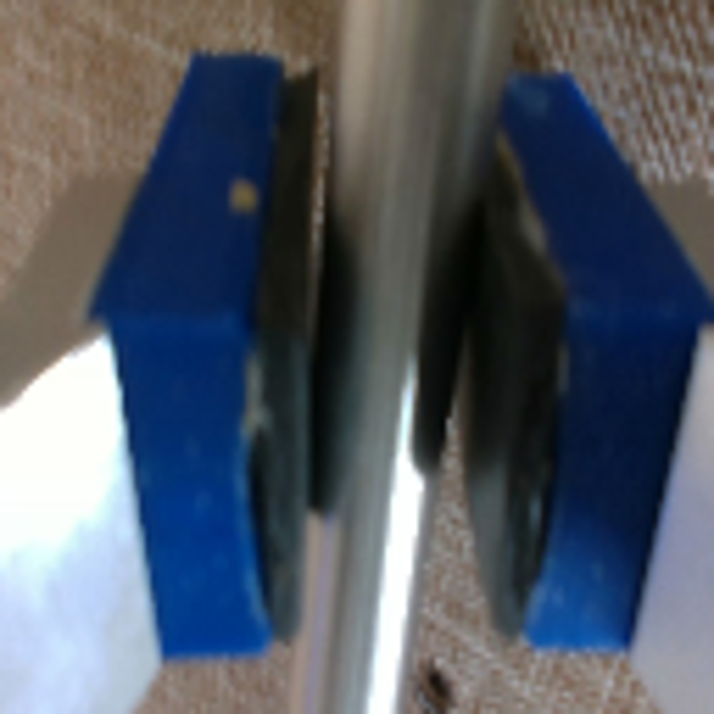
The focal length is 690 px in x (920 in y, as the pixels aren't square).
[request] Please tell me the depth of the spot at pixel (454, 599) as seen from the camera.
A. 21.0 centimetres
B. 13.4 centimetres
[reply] A. 21.0 centimetres
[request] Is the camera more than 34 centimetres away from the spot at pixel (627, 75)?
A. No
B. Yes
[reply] A. No
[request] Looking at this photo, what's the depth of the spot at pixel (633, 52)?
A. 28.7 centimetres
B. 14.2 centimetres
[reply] B. 14.2 centimetres
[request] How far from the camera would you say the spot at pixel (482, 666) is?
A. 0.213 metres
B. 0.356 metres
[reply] A. 0.213 metres
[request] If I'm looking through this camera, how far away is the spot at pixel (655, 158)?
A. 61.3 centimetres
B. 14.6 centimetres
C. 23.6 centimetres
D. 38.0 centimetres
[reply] B. 14.6 centimetres
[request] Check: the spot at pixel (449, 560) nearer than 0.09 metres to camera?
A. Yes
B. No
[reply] B. No
